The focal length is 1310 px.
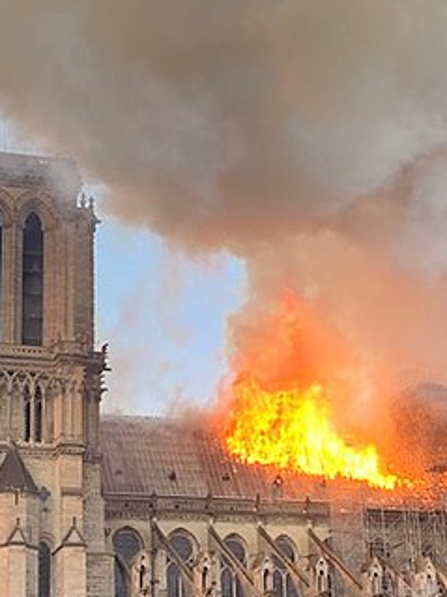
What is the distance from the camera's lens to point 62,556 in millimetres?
71608

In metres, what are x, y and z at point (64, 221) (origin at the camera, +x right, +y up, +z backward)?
(-9.69, 4.67, -79.45)

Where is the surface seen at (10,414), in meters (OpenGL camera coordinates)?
(-12.35, -6.72, -75.34)

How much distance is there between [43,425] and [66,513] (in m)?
5.84

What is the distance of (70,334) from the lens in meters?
76.9

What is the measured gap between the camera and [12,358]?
251 ft

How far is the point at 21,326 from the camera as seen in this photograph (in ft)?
256

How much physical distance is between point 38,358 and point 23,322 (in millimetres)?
2861

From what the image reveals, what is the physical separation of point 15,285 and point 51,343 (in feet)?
14.6

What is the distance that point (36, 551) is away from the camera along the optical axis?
70.7m

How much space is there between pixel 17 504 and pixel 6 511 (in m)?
0.74

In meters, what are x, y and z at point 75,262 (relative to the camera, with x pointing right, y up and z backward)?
(-8.91, 2.14, -78.57)

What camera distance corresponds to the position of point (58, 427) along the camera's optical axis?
247ft

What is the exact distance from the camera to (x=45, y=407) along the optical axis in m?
76.5

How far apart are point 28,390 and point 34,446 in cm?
359

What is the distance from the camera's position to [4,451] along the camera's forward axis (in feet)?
243

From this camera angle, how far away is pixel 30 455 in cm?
7460

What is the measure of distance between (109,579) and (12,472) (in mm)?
8392
